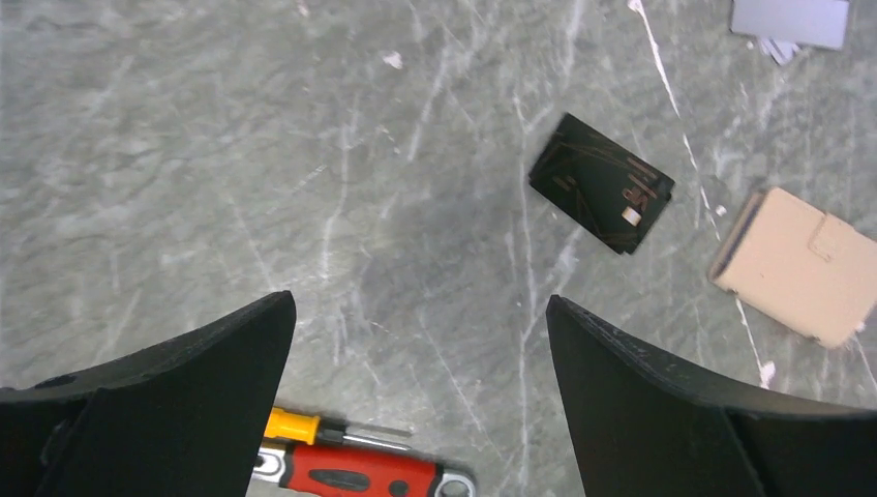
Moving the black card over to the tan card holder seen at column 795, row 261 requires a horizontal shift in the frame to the right.
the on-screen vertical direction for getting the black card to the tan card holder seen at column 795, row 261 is down
